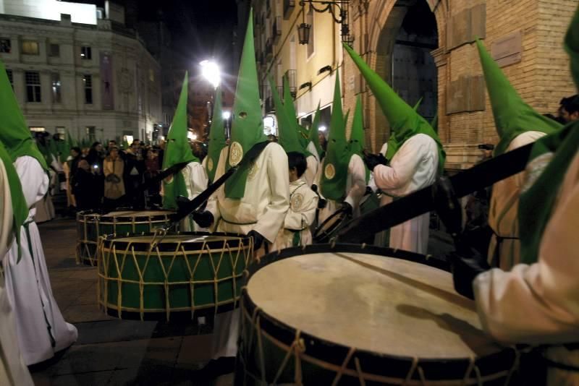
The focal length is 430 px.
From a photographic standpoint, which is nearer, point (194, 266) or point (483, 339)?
point (483, 339)

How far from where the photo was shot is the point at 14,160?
3566mm

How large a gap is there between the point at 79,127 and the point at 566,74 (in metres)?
44.4

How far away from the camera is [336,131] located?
6359 millimetres

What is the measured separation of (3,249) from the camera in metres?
2.12

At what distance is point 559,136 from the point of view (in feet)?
4.42

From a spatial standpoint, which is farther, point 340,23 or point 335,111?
point 340,23

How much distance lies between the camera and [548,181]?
4.01 feet

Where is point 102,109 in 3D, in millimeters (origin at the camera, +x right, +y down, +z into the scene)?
(-19132, -8548, 43750)

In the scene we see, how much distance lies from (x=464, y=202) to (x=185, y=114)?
15.5ft

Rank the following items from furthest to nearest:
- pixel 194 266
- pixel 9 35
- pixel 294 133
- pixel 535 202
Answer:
pixel 9 35
pixel 294 133
pixel 194 266
pixel 535 202

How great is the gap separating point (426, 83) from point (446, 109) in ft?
18.5

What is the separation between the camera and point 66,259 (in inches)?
295

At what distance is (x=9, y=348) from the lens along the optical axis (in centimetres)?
222

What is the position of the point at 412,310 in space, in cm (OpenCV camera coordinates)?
(44, 42, 153)

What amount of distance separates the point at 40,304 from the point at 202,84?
19.3m

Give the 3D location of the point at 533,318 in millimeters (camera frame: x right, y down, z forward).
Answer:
(591, 304, 1035)

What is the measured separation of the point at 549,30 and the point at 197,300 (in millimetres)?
6985

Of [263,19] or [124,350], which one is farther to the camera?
[263,19]

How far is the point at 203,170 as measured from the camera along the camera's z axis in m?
5.72

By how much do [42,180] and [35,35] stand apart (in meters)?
46.1

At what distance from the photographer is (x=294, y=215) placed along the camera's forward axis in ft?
13.8

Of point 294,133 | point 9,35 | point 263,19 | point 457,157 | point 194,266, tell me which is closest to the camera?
point 194,266
